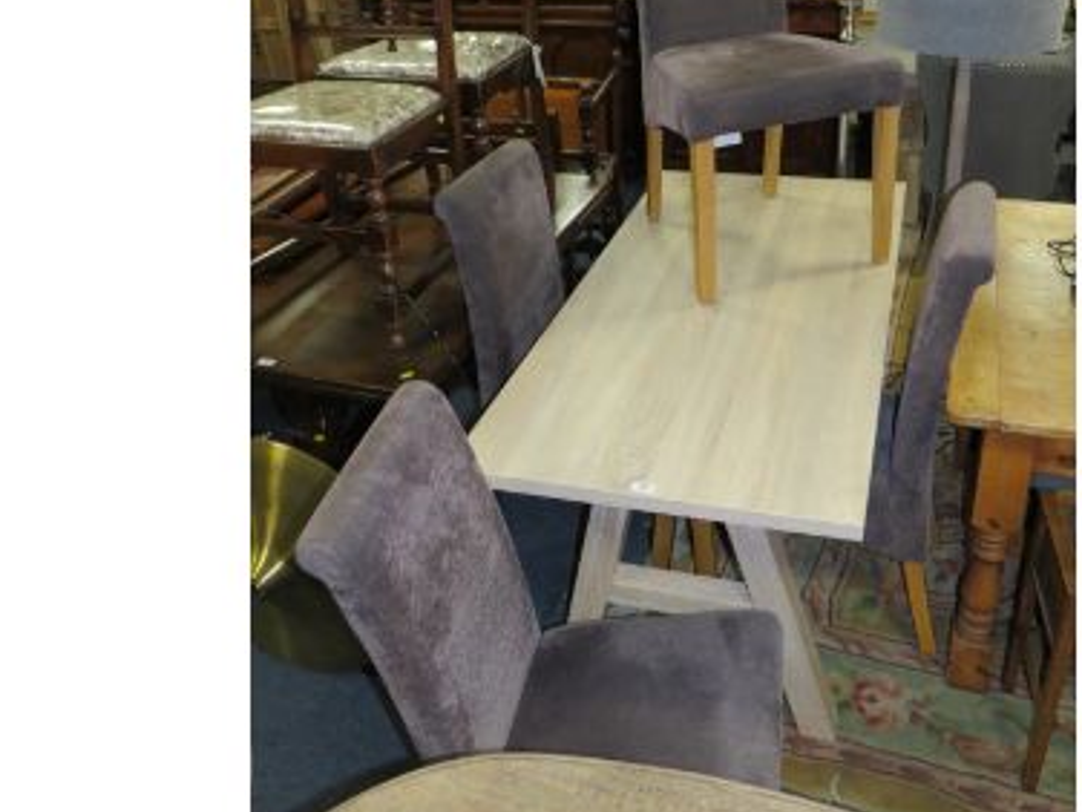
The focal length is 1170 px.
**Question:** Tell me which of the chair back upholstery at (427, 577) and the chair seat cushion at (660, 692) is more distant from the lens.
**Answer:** the chair seat cushion

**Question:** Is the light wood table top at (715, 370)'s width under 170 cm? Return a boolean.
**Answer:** true

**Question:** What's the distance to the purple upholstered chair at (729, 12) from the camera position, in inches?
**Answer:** 109.6 in

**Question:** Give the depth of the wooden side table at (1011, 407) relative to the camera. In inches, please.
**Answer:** 81.3 in

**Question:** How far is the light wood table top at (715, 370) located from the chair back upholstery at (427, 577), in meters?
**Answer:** 0.799 m

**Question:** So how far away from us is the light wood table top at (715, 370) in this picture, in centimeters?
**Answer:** 223.5 cm

